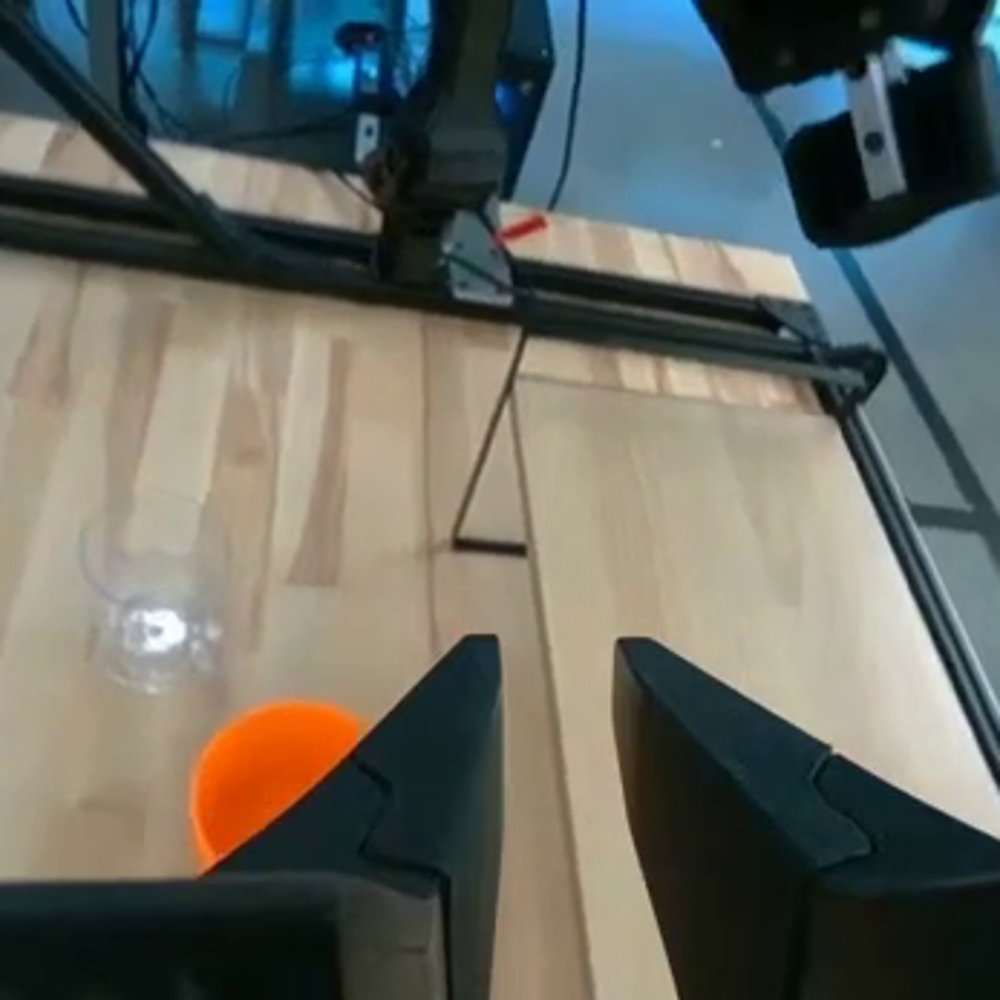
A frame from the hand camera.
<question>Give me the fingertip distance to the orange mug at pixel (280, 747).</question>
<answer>Approx. 34.3 centimeters</answer>
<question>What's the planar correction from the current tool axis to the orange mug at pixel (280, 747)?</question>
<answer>Left: 10.6 centimeters; down: 19.1 centimeters</answer>
